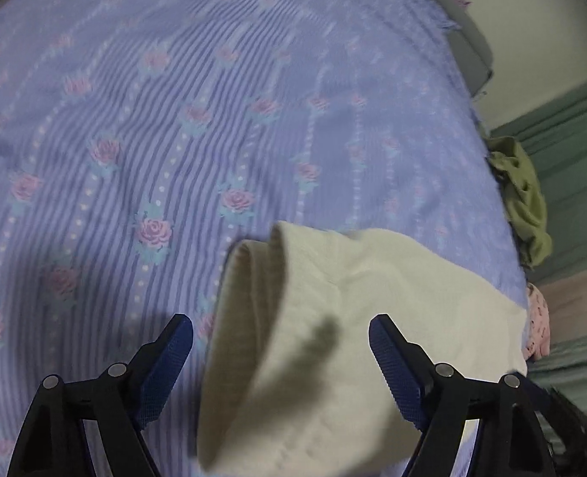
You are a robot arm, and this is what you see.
The camera depth at pixel x=80, y=213 is 106 millimetres.
In this image, the depth of pixel x=323, y=257 is roughly 155 millimetres.
Of pixel x=397, y=228 and pixel x=404, y=107, the one in front from the camera's view is pixel x=397, y=228.
Seen from the camera, pixel x=316, y=316 lies at a depth of 142 millimetres.
